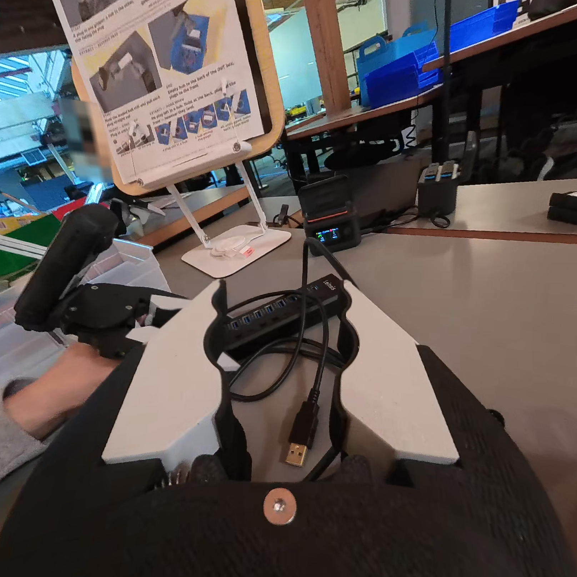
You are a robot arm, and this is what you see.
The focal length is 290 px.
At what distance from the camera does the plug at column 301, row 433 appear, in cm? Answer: Looks like 19.1 cm.
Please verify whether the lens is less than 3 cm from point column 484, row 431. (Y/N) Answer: N
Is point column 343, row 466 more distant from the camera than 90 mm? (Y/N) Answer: N
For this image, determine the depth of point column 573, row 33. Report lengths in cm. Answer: Around 109.2 cm.
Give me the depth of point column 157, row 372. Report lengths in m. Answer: About 0.080 m from the camera.
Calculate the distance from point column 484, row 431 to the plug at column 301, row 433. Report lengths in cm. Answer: ~14.7 cm
